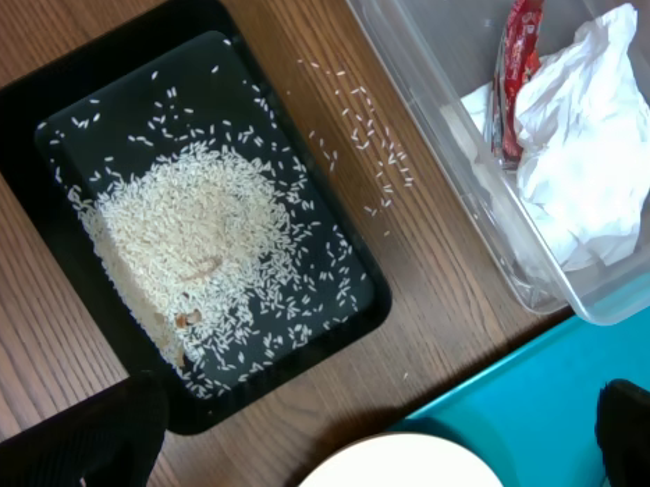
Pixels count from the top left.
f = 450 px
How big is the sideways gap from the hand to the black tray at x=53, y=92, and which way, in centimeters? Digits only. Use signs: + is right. -23.6
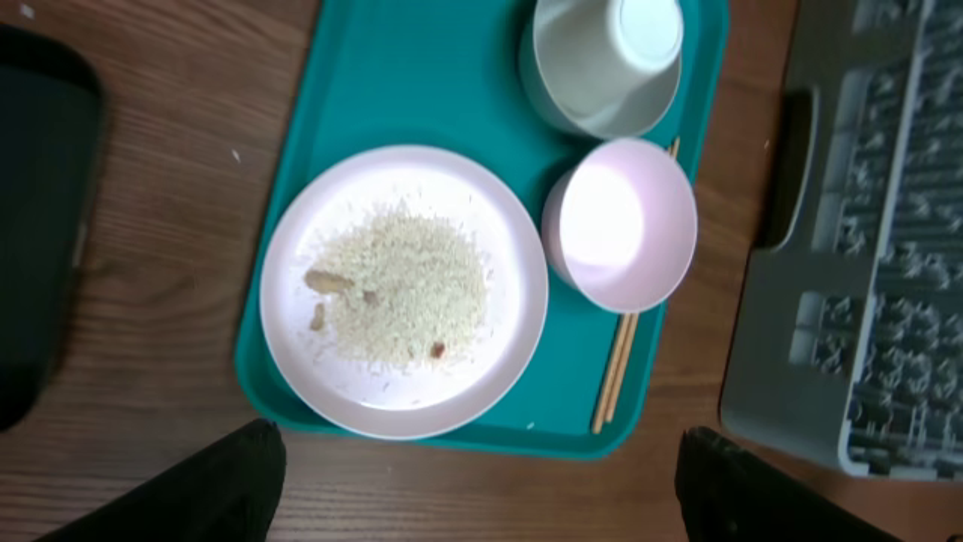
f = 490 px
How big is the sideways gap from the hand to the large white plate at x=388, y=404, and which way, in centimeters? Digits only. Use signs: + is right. -6.2
